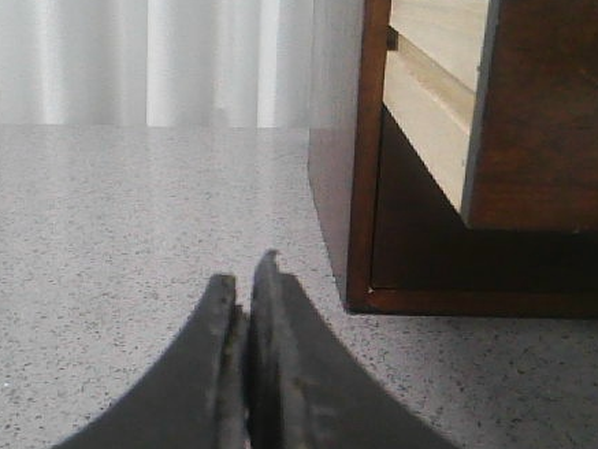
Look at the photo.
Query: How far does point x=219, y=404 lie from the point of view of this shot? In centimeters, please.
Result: 7.9 cm
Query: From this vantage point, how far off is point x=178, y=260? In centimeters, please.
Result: 41.9 cm
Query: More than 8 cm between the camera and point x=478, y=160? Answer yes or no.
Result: Yes
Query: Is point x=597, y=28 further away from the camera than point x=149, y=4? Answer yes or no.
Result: No
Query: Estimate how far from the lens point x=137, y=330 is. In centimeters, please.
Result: 33.9 cm
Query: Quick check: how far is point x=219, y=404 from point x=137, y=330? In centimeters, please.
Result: 27.1 cm
